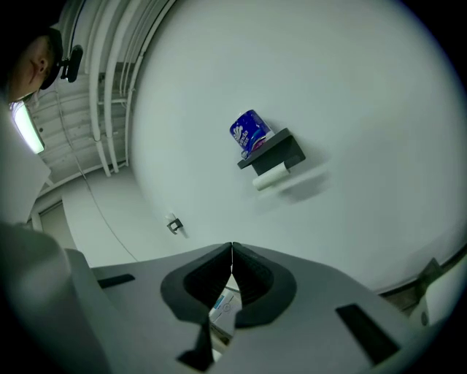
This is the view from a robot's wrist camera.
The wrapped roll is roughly 3.6 in across.
